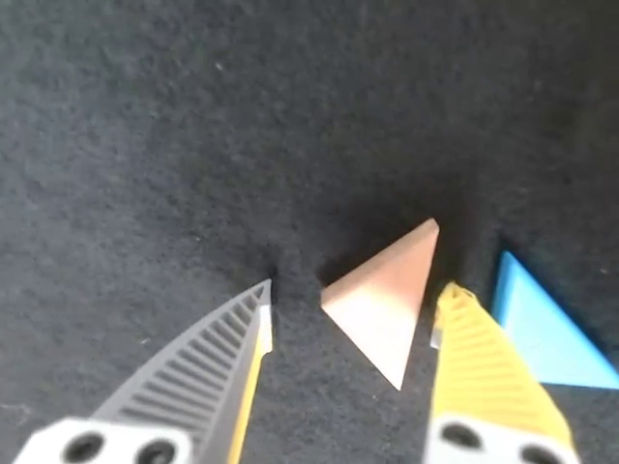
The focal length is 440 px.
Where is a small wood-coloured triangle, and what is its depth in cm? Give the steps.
Location: (382, 303)
Edges: (332, 283), (420, 305)
Span in the image = sqrt((420 - 332)^2 + (305 - 283)^2) = 91 px
True span: about 2.3 cm
Depth = focal length * true span / span in the image = 440 * 2.3 / 91 = 11.1 cm
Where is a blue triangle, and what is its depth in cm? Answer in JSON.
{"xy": [539, 326], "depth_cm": 11.3}
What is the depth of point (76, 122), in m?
0.10
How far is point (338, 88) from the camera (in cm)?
9.4
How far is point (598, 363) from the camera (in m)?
0.12
